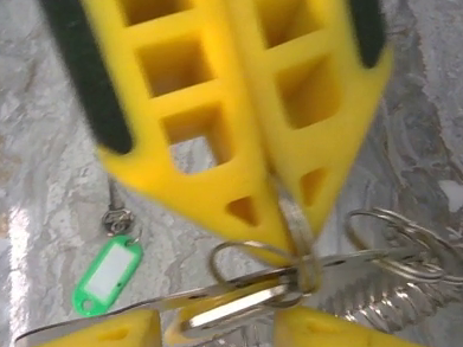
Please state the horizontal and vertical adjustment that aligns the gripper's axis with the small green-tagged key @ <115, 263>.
5.5 cm to the left, 9.3 cm down
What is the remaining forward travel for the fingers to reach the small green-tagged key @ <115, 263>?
13.8 cm
